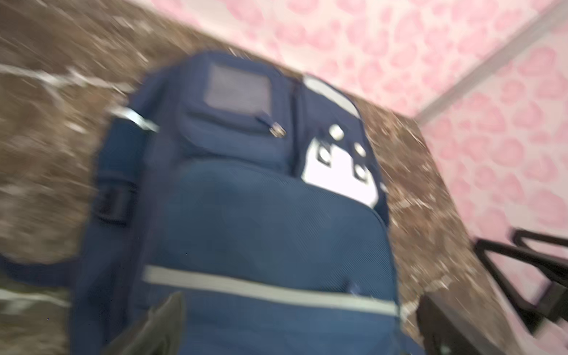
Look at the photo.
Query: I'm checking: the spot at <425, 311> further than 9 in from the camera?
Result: No.
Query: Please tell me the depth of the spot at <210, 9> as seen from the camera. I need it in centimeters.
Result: About 47.4 cm.
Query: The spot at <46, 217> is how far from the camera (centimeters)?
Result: About 24.3 cm.
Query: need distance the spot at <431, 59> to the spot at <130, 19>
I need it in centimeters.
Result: About 69.2 cm.
